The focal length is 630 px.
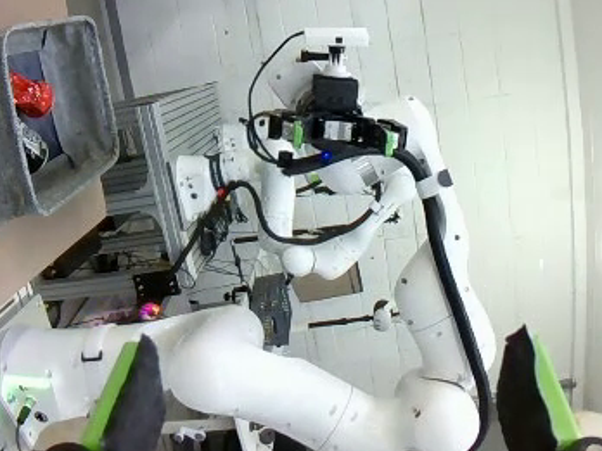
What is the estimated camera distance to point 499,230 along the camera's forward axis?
3760 millimetres

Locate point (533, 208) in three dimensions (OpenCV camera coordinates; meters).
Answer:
(1.434, -0.095, 3.697)

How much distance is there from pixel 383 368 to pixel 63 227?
3.527 m

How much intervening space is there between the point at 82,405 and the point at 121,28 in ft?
10.322

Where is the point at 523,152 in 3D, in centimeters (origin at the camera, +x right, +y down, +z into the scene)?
(133.7, -42.5, 360.2)

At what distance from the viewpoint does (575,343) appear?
12.903ft

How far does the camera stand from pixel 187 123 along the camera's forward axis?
91.99 inches

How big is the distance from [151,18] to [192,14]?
0.261 meters

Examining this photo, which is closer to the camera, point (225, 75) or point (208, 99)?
point (208, 99)

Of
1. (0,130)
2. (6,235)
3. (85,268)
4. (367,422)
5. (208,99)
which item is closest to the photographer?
(0,130)

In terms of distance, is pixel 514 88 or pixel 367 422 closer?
pixel 367 422

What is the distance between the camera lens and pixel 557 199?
366.1cm

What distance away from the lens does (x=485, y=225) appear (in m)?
3.758

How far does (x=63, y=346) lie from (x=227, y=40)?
9.675 ft

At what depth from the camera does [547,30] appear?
338.8 cm

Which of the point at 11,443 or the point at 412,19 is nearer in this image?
the point at 11,443

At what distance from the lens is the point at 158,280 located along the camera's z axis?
6.854 feet

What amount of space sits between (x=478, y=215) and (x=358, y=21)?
1368mm

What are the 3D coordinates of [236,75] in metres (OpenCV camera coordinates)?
(-0.381, -0.881, 3.606)

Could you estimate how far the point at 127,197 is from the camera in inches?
83.84

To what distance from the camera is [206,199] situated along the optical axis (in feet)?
6.909

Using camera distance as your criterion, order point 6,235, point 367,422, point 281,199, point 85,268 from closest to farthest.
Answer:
1. point 6,235
2. point 367,422
3. point 281,199
4. point 85,268

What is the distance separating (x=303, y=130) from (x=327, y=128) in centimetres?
2.7
